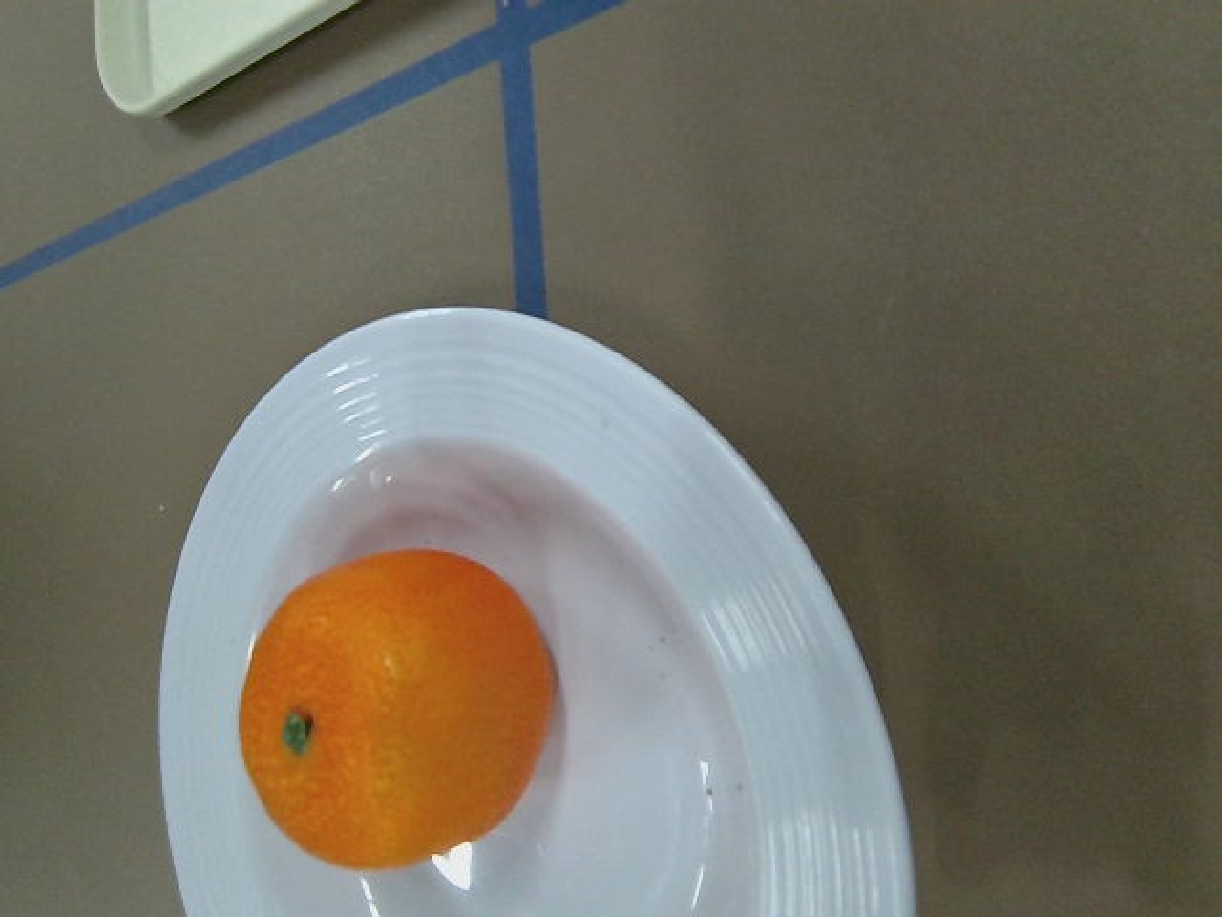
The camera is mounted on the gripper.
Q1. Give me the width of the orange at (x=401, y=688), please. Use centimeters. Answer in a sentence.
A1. Edge to edge, the orange at (x=401, y=688) spans 7 cm.

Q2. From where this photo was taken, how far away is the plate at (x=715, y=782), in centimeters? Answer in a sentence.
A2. Along the camera's viewing axis, the plate at (x=715, y=782) is 19 cm out.

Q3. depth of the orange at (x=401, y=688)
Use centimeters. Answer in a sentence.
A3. The depth of the orange at (x=401, y=688) is 18 cm.

